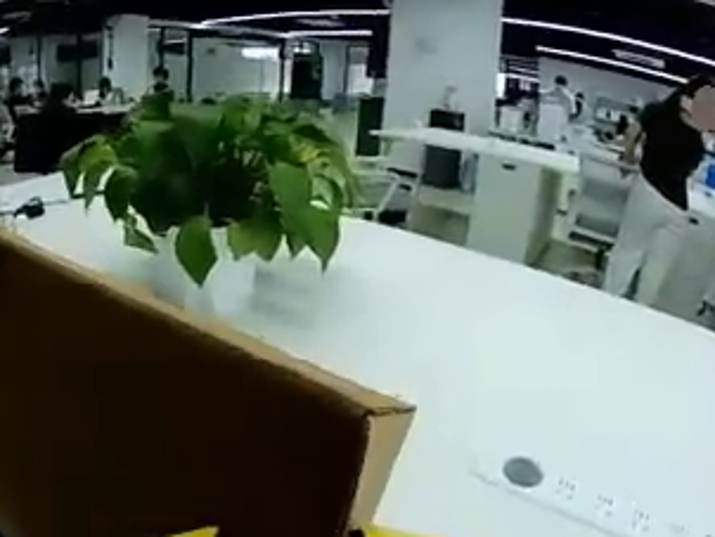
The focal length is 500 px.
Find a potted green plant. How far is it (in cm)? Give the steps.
Location: (242, 178)
Edges: (206, 278), (211, 107)
Apparent size = √((211 − 206)² + (278 − 107)²) = 171 px
Physical size ≈ 18.6 cm
Depth = focal length × physical size / apparent size = 500 × 18.6 / 171 = 54.4 cm
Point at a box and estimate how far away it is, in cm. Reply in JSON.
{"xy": [105, 417], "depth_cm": 17.5}
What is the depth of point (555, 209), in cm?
296.9
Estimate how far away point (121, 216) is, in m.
0.58
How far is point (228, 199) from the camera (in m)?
0.56
